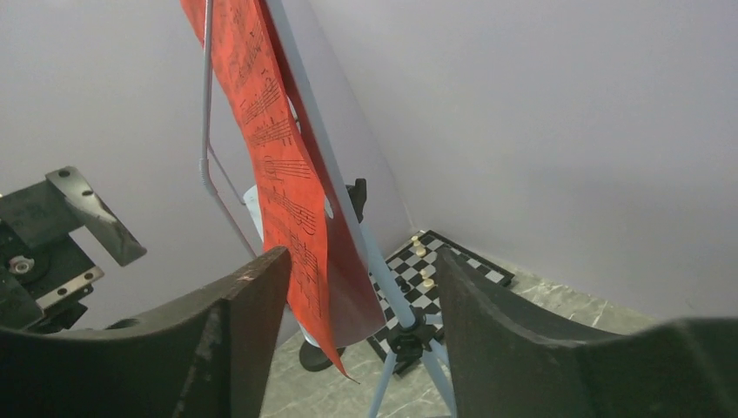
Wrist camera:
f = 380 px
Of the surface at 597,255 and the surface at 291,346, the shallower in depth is the surface at 597,255.
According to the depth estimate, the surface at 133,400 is 5.7cm from the camera.
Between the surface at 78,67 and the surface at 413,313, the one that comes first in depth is the surface at 413,313.
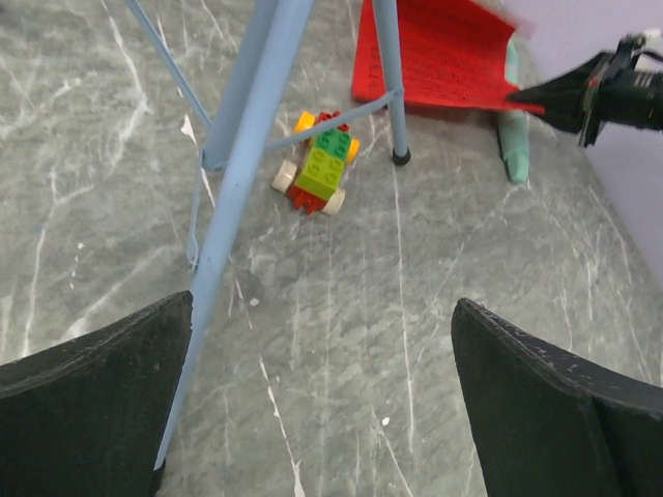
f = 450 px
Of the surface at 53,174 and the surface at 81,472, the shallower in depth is the surface at 81,472.
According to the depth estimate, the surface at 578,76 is 48.7cm from the camera.
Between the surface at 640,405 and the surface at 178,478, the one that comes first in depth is the surface at 640,405.
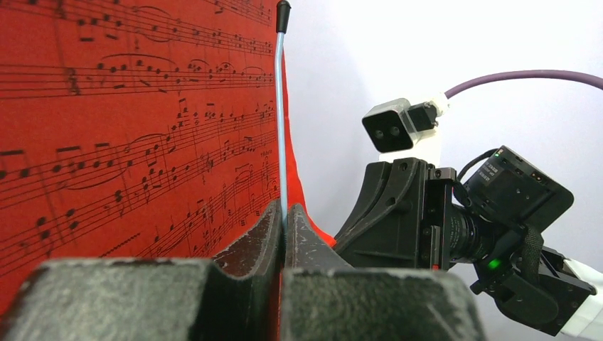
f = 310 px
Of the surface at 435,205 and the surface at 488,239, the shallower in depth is the surface at 435,205.
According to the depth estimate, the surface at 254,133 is 18.0cm from the camera.
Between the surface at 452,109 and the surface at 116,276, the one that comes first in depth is the surface at 116,276.
